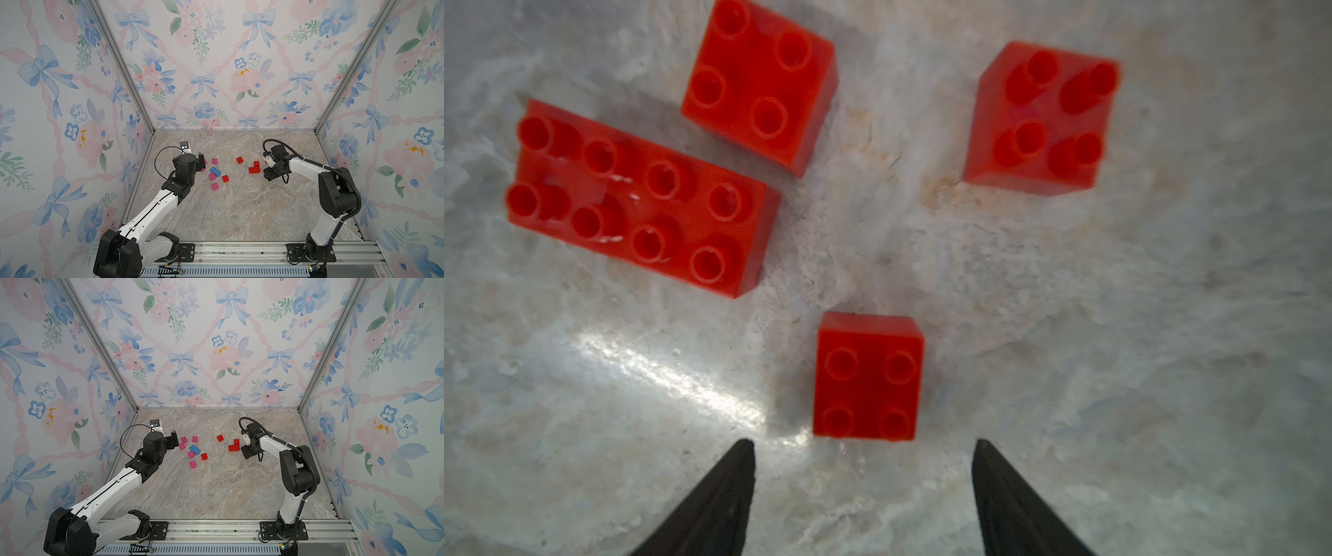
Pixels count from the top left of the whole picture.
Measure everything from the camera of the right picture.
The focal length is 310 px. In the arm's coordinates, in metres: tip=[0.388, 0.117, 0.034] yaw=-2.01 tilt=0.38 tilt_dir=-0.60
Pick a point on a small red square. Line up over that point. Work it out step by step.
Small red square: at (868, 376)
Going straight down, the gripper lands at: (868, 418)
Gap right in the image ≈ -0.001 m
Gap up in the image ≈ 0.024 m
Image right, in the arm's axes = (cos(yaw), sin(yaw)) = (cos(-2.01), sin(-2.01)) = (-0.425, -0.905)
Image up, in the arm's axes = (-sin(yaw), cos(yaw)) = (0.905, -0.425)
Move = gap right × image right + gap up × image up = -0.001 × (-0.425, -0.905) + 0.024 × (0.905, -0.425) = (0.022, -0.009) m
New position = tip + move = (0.388, 0.117) + (0.022, -0.009) = (0.410, 0.108) m
Length of the move = √(0.022² + (-0.009)²) = 0.024 m
Lined up already (within 0.02 m)? 0.024 ≥ 0.02, so no
